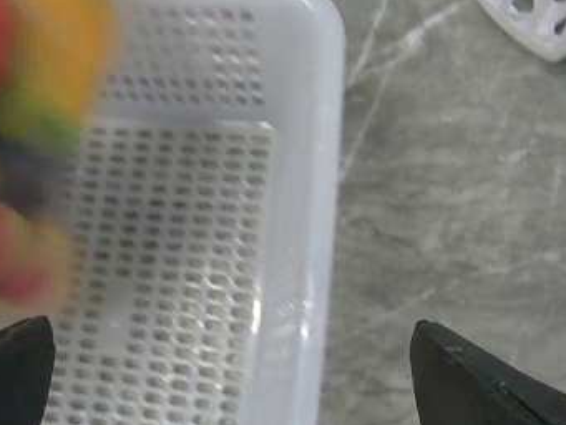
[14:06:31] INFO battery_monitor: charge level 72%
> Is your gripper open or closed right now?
Open
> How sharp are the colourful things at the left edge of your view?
Very blurry and out of focus
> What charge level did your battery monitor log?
72%
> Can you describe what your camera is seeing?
A white perforated plastic basket sits on a grey marbled surface, with blurred colourful shapes at the left, part of another white item with holes at the top right, and dark gripper tips at the bottom.
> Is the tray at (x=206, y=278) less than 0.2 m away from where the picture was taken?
No.
